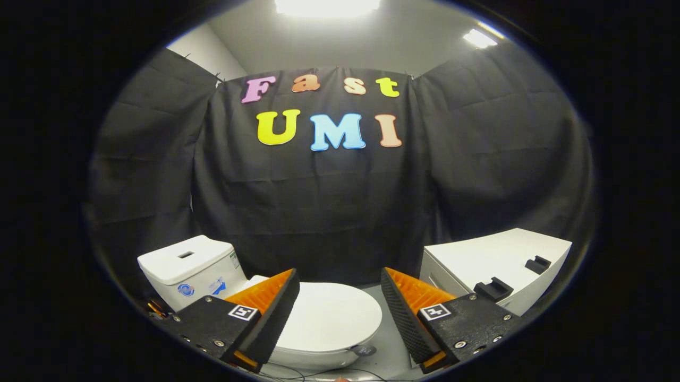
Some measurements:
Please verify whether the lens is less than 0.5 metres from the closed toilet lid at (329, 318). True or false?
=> true
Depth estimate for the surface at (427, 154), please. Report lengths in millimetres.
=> approximately 1168 millimetres
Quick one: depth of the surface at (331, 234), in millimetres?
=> approximately 1106 millimetres
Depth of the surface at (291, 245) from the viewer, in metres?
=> approximately 1.065 metres
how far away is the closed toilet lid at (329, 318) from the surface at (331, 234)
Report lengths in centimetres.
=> approximately 78.2 centimetres
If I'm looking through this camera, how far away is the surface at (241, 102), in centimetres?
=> approximately 104.3 centimetres
